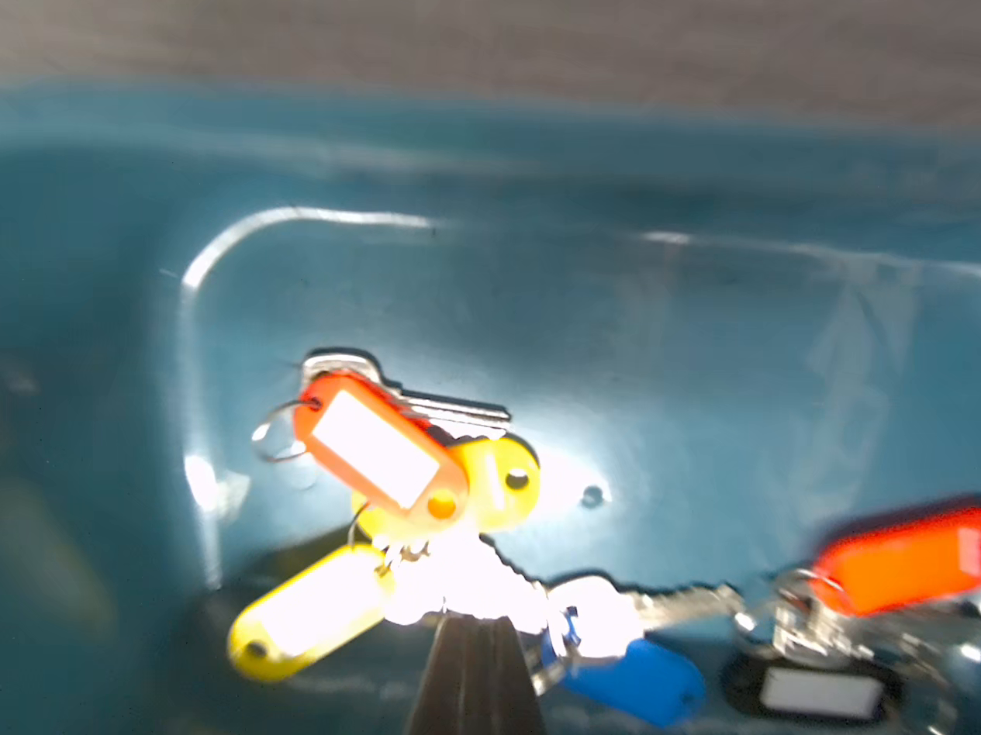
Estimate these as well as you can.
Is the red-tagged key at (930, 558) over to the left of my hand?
No
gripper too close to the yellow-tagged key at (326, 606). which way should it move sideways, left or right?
right
